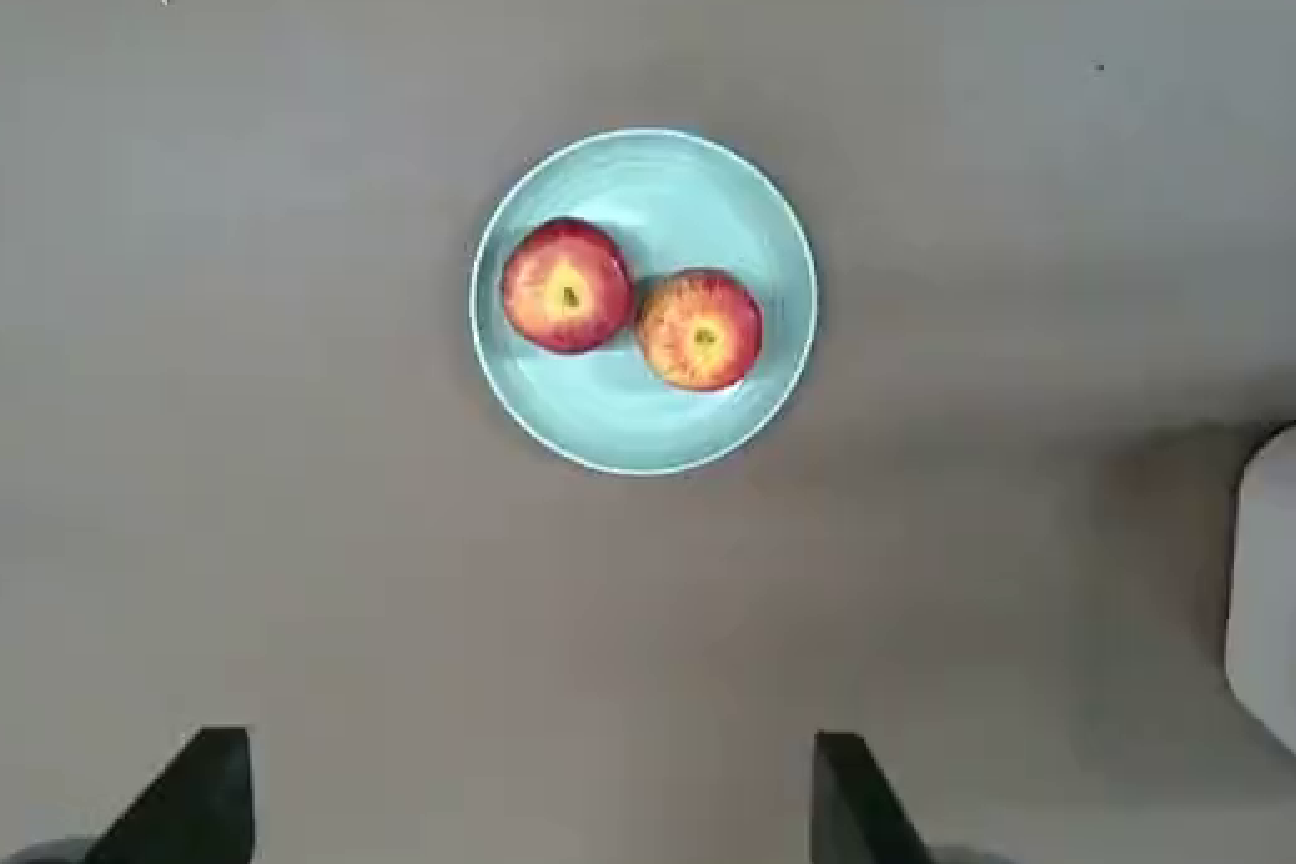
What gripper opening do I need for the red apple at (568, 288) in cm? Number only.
6.7
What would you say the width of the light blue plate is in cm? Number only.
20.1
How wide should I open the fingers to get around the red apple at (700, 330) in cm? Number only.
6.6
